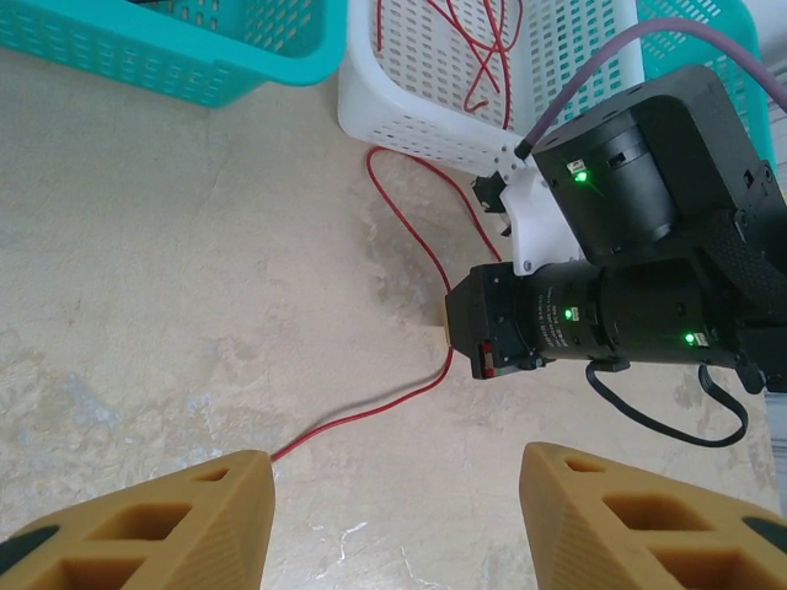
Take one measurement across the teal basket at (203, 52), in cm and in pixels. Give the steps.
Physical span ≈ 17.2 cm
Edges: (28, 53), (342, 53)
Apparent span = 342 − 28 = 314 px
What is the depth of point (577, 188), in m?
0.20
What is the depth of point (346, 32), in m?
0.25
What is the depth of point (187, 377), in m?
0.28
